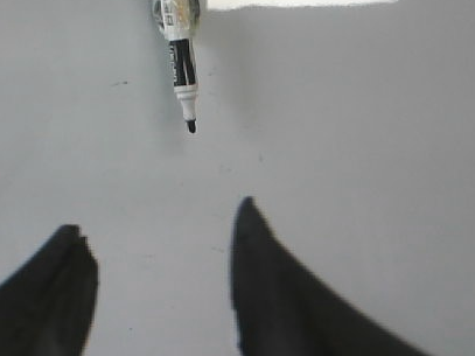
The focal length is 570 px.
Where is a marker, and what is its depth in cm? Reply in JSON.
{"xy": [176, 2], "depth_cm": 33.4}
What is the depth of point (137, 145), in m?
0.382
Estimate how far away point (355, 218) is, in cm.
38.9
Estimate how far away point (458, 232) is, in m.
0.389
